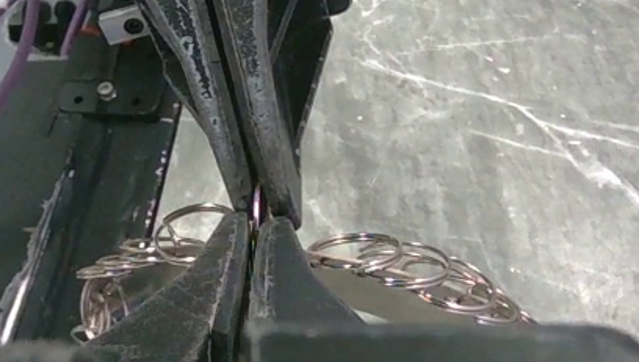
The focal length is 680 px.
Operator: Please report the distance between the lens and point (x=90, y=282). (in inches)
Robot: 14.3 inches
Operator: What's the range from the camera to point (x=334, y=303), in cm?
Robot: 9.5 centimetres
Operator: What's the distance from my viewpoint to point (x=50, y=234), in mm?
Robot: 396 millimetres
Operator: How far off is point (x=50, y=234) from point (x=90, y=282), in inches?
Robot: 2.1 inches
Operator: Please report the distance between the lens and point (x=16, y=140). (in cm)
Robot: 43.2 centimetres
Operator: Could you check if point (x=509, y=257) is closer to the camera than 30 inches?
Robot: Yes
